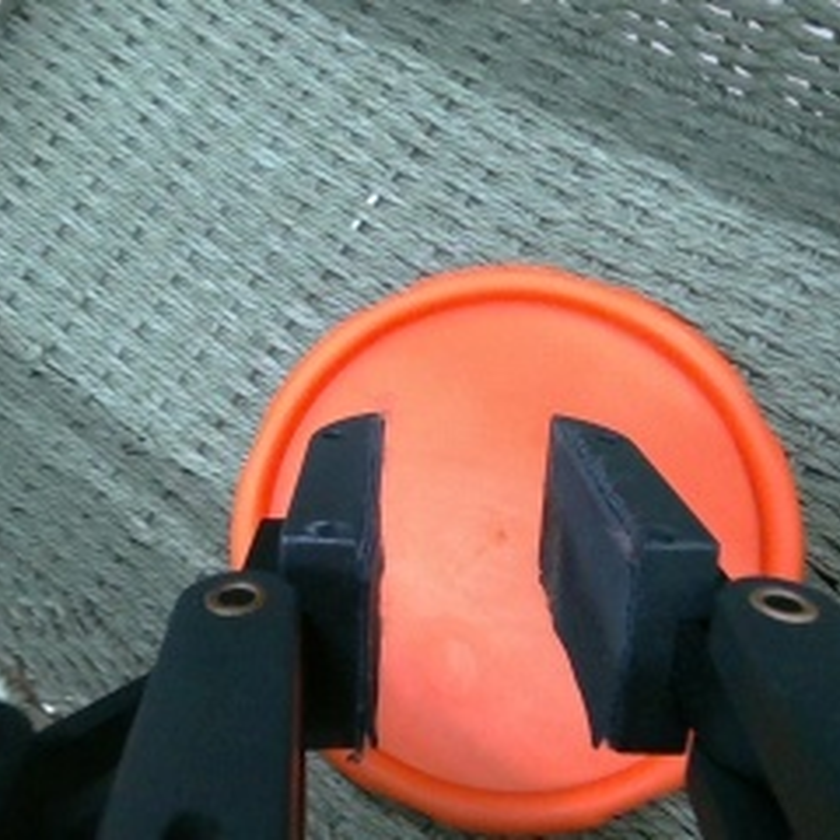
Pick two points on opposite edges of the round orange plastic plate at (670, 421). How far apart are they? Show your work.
Actual size ~ 15.6 cm
Edges: (364, 786), (643, 301)
Size in pixels = sqrt((643 - 364)**2 + (786 - 301)**2) = 560 px
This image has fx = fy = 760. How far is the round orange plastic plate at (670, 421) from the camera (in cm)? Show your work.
Depth = focal length * actual size / size in pixels = 760 * 15.6 / 560 = 21.2 cm
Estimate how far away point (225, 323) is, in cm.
25.9
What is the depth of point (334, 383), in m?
0.23
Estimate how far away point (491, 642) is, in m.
0.21
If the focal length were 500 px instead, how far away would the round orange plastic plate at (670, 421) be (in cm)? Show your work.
Depth = focal length * actual size / size in pixels = 500 * 15.6 / 560 = 13.9 cm
